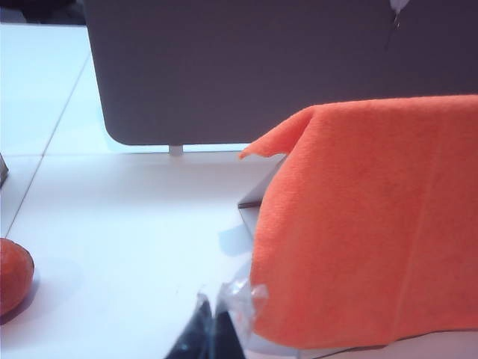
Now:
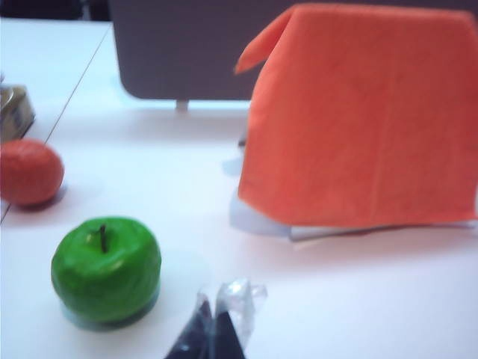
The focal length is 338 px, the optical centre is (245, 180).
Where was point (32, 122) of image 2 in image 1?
[5, 178]
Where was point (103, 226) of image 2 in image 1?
out of view
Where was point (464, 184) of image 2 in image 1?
out of view
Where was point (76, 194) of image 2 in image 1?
[49, 291]
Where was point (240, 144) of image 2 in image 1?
[241, 206]
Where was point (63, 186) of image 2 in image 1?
[34, 282]
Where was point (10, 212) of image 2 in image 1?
out of view
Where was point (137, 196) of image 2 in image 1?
[121, 292]
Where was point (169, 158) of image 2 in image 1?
[160, 230]
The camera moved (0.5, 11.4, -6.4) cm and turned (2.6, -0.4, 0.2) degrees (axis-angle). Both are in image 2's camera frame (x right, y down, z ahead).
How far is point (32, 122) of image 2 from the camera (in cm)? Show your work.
Match in image 1: (5, 178)
Lens distortion: small
Corrected for the turn = (5, 178) rotated by (-2.6, 0.4, -0.2) degrees = (8, 194)
Shift in y = 194 − 122 = 72 px
Pixels from centre = 194 − 180 = 14 px
Depth = (focal length × move down − pixels from centre × move ahead) / shift = (338 × 11.4 − 14 × (-6.4)) / 72 = (3853.2 − (-89.6)) / 72 = 3942.8 / 72 = 54.8 cm
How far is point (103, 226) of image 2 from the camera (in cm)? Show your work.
Match in image 1: out of view, so can't triangulate
Depth ≈ 25.8 cm
